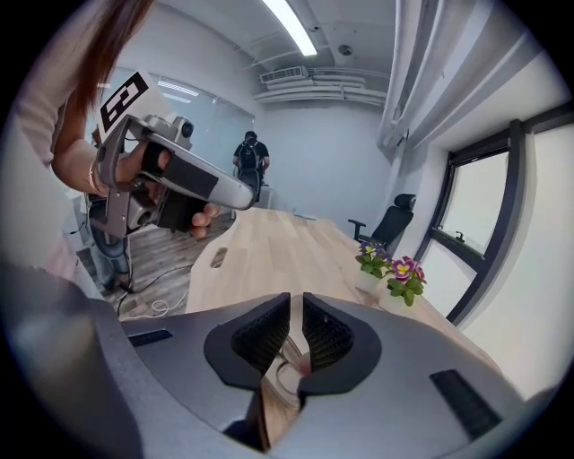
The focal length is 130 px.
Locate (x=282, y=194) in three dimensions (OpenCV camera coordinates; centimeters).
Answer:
(-21.7, -76.7, 298.0)

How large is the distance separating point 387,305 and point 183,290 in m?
1.408

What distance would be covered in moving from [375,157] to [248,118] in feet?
9.173

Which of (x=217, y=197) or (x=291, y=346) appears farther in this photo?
(x=291, y=346)

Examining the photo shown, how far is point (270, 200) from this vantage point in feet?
9.670

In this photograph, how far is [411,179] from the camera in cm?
134.7

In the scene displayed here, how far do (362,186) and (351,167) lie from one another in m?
0.412

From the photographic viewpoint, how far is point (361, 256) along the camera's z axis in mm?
340

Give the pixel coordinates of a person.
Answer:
(251, 165)

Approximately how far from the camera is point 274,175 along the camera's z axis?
2.931m

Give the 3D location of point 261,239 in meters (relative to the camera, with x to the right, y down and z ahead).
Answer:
(-0.125, 0.048, 0.550)

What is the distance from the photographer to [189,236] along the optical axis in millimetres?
1705

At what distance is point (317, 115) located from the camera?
220.6 centimetres

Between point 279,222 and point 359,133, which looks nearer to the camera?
point 279,222

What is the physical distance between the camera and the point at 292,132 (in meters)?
2.515

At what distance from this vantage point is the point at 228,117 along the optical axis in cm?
213.5

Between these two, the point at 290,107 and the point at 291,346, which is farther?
the point at 290,107

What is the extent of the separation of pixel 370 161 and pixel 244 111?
2798 mm
